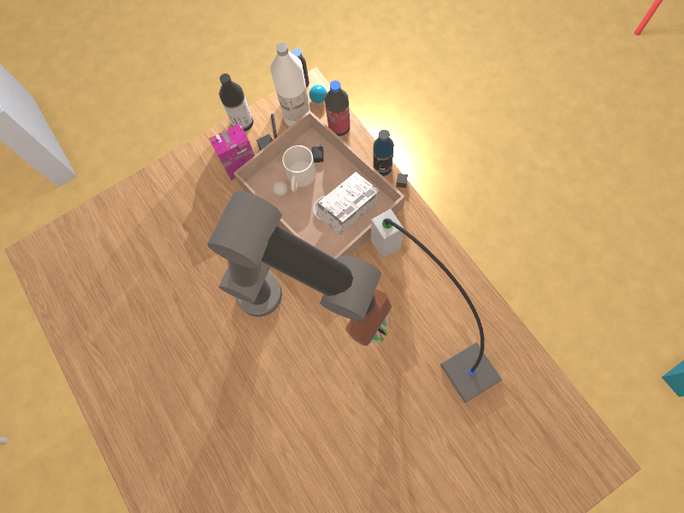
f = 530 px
In this image, the depth of point (x=189, y=172) is roughly 5 ft.
In this image, the depth of the bottle at pixel (x=383, y=153) is roughly 5 ft.
In this image, the depth of the box at pixel (x=232, y=149) is roughly 5 ft.
In this image, the depth of the ball at pixel (x=317, y=93) is roughly 5 ft.
In this image, the depth of point (x=303, y=139) is roughly 5 ft.
In this image, the depth of point (x=316, y=285) is roughly 3 ft.
